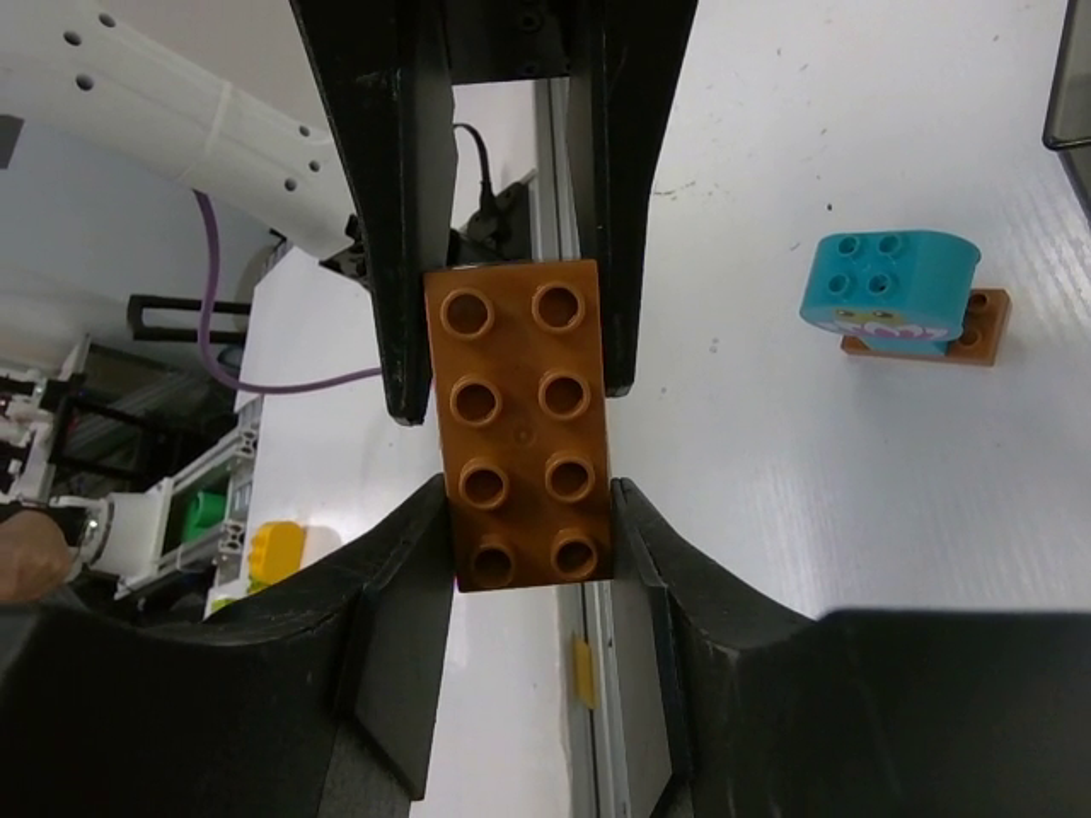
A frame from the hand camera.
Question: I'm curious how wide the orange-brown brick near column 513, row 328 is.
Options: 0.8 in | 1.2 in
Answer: 1.2 in

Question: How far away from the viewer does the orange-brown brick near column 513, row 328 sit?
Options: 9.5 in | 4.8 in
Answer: 4.8 in

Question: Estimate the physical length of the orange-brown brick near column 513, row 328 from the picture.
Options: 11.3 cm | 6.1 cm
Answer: 6.1 cm

